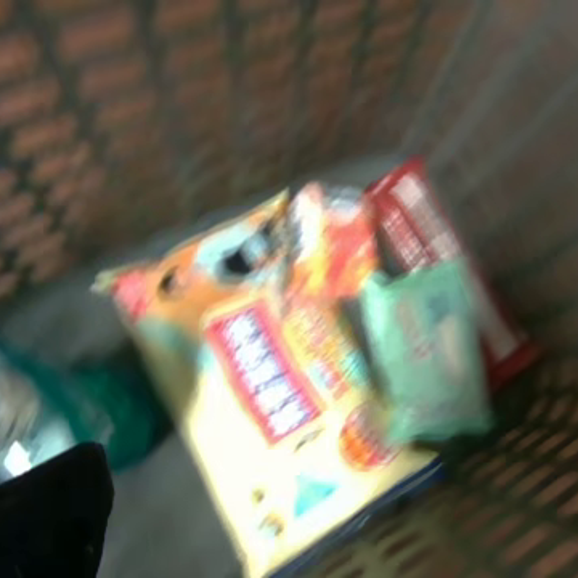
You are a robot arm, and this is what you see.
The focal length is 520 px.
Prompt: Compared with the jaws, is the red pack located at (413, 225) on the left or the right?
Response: Right.

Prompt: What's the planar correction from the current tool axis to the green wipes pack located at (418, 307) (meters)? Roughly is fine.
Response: Right: 0.04 m and down: 0.09 m.

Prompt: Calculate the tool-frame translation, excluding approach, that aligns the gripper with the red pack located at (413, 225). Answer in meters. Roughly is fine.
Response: Right: 0.04 m and down: 0.06 m.

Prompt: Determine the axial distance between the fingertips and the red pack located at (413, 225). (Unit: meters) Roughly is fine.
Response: 0.30 m.

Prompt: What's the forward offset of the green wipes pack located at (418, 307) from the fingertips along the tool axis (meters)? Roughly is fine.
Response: 0.24 m.

